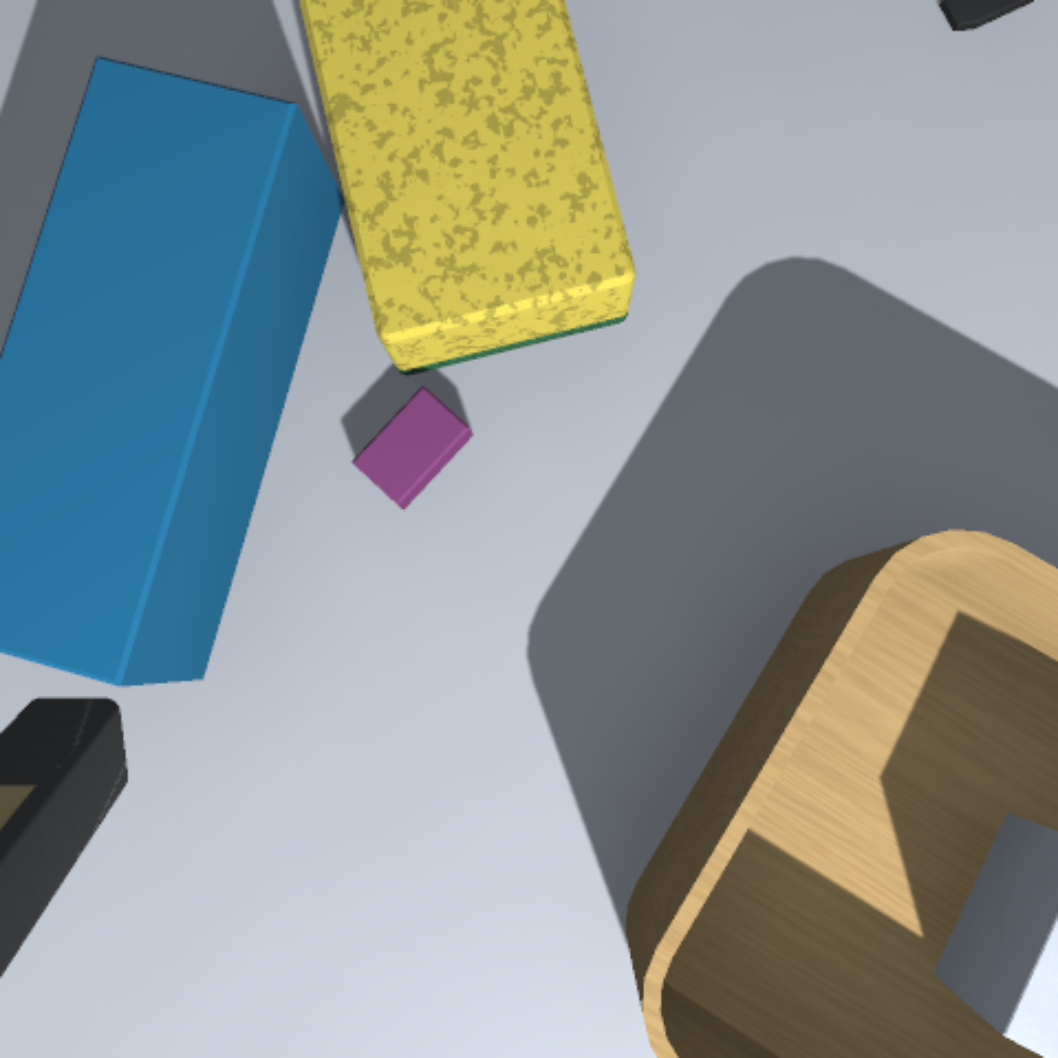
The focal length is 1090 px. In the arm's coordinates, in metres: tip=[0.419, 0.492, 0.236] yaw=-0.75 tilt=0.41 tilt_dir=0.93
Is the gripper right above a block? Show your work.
Block: pixel (413, 448)
Where the gripper would land: (582, 676)
Offset right in the image ≈ -0.050 m
Offset up in the image ≈ 0.067 m
Image right, in the arm's axes = (cos(yaw), sin(yaw)) = (cos(-0.75), sin(-0.75)) = (0.732, -0.682)
Image up, in the arm's axes = (-sin(yaw), cos(yaw)) = (0.682, 0.732)
Move = offset right · image right + offset up · image up = -0.050 · (0.732, -0.682) + 0.067 · (0.682, 0.732) = (0.009, 0.083) m
Target = tip + move = (0.419, 0.492) + (0.009, 0.083) = (0.428, 0.575) m
Distance to move = √(0.009² + 0.083²) = 0.083 m
Lined up (within 0.02 m)? 0.083 ≥ 0.02, so no
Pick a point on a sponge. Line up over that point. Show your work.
Sponge: pixel (470, 175)
Where the gripper would land: (582, 676)
Offset right in the image ≈ -0.030 m
Offset up in the image ≈ 0.140 m
Image right, in the arm's axes = (cos(yaw), sin(yaw)) = (cos(-0.75), sin(-0.75)) = (0.732, -0.682)
Image up, in the arm's axes = (-sin(yaw), cos(yaw)) = (0.682, 0.732)
Move = offset right · image right + offset up · image up = -0.030 · (0.732, -0.682) + 0.140 · (0.682, 0.732) = (0.074, 0.123) m
Target = tip + move = (0.419, 0.492) + (0.074, 0.123) = (0.493, 0.615) m
Distance to move = √(0.074² + 0.123²) = 0.144 m
Already lined up (within 0.02 m)? 0.144 ≥ 0.02, so no
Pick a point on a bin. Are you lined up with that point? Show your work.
Bin: pixel (924, 807)
Where the gripper would land: (582, 676)
Offset right in the image ≈ 0.097 m
Offset up in the image ≈ -0.038 m
Image right, in the arm's axes = (cos(yaw), sin(yaw)) = (cos(-0.75), sin(-0.75)) = (0.732, -0.682)
Image up, in the arm's axes = (-sin(yaw), cos(yaw)) = (0.682, 0.732)
Move = offset right · image right + offset up · image up = 0.097 · (0.732, -0.682) + (-0.038) · (0.682, 0.732) = (0.045, -0.094) m
Target = tip + move = (0.419, 0.492) + (0.045, -0.094) = (0.464, 0.398) m
Distance to move = √(0.045² + (-0.094)²) = 0.104 m
Lined up (within 0.02 m)? 0.104 ≥ 0.02, so no
